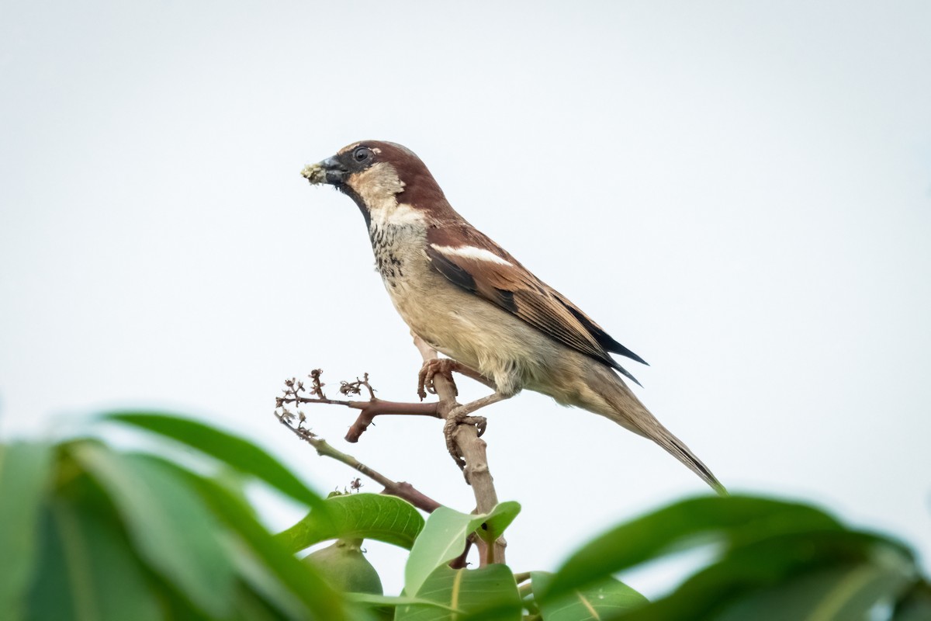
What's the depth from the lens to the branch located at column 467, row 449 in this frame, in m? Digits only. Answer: 0.478
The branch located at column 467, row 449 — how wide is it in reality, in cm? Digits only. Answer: 0.9
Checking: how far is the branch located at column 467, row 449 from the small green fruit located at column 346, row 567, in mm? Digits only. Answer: 105
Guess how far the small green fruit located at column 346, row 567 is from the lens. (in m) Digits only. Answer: 0.380
